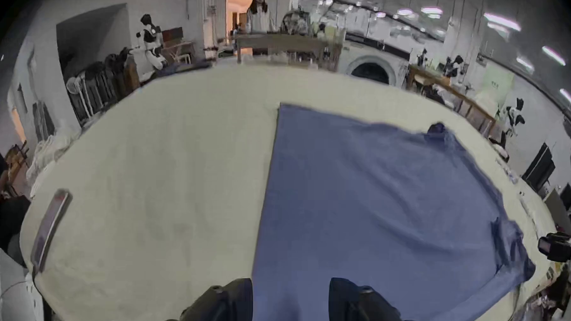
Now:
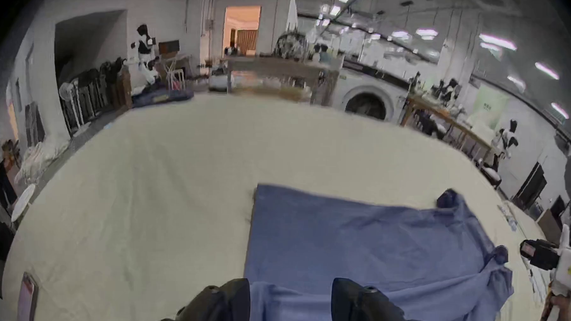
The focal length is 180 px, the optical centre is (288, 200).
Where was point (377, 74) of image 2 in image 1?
[378, 45]
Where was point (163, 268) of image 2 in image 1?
[210, 150]
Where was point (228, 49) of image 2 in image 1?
[232, 31]
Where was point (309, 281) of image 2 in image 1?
[326, 156]
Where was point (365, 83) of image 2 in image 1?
[368, 53]
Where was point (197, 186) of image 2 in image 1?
[233, 109]
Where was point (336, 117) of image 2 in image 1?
[343, 80]
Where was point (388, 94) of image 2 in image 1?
[389, 64]
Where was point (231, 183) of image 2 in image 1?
[260, 107]
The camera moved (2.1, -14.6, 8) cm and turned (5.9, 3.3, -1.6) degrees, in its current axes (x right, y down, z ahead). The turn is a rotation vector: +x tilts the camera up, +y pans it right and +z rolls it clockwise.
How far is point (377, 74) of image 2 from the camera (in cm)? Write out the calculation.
In image 1: (378, 45)
Lens distortion: too large to triangulate
Depth ≈ 99.5 cm
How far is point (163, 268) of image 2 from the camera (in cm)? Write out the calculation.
In image 1: (210, 150)
Lens distortion: too large to triangulate
Depth ≈ 18.9 cm
